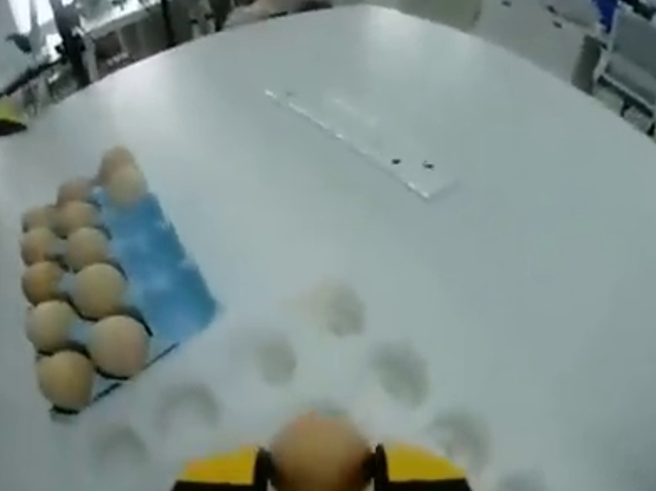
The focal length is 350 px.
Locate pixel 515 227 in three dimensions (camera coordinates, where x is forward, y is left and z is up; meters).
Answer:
(0.294, -0.173, 0.020)

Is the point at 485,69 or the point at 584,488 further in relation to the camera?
the point at 485,69

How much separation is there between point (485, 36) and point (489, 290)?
264.4 cm

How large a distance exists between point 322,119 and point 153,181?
20.8cm

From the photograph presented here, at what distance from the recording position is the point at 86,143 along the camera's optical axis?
1.408 feet

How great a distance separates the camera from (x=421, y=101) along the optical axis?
44.6cm

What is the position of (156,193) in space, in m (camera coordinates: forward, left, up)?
(0.333, 0.176, 0.057)

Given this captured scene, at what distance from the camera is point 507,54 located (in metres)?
0.646

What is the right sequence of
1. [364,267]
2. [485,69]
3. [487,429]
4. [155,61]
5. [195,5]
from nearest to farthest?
[487,429] < [364,267] < [485,69] < [155,61] < [195,5]

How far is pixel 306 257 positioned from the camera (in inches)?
10.76

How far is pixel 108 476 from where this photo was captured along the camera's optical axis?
14.0 cm

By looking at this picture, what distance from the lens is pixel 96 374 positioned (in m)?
0.173

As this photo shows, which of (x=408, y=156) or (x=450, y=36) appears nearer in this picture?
(x=408, y=156)

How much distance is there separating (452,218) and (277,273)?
0.519ft

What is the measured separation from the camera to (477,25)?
209.4cm

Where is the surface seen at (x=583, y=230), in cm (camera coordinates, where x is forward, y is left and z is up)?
(29.3, -26.0, 2.3)

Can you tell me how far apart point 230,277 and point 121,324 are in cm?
9.6

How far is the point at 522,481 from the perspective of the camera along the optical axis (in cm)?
15.6

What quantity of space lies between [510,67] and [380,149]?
1.520ft

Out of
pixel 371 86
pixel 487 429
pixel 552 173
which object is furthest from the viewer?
pixel 371 86

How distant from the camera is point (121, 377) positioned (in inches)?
6.86

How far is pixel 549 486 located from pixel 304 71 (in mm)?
592

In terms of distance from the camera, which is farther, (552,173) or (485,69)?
(485,69)
